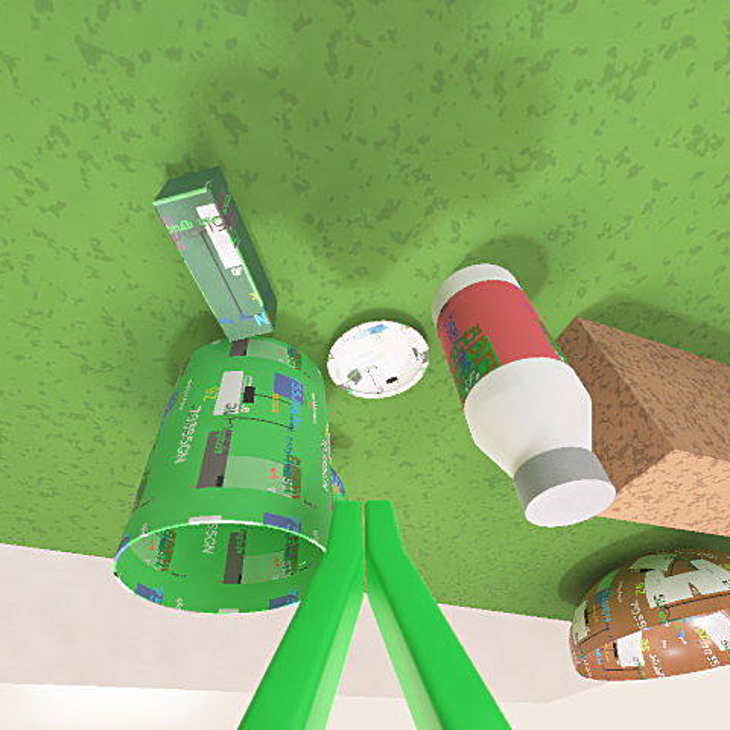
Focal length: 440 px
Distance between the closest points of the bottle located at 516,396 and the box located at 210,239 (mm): 81 millimetres
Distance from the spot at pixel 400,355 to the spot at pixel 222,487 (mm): 127 millimetres
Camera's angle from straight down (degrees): 43°
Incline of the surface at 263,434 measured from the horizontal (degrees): 89°
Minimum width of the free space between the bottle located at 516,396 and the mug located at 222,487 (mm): 70 millimetres
